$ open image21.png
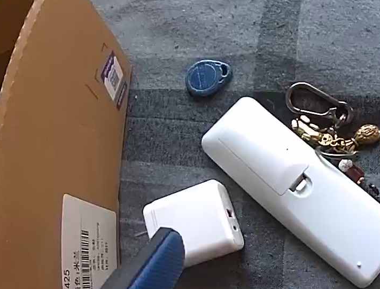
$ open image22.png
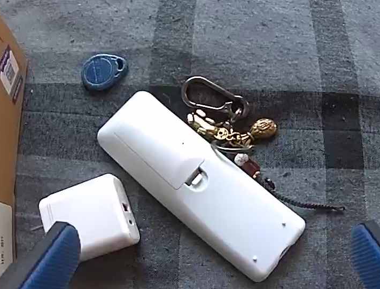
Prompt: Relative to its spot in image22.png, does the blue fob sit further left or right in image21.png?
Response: Right.

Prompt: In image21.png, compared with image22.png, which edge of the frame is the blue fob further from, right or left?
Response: Left.

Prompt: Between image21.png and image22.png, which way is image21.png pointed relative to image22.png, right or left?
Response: Left.

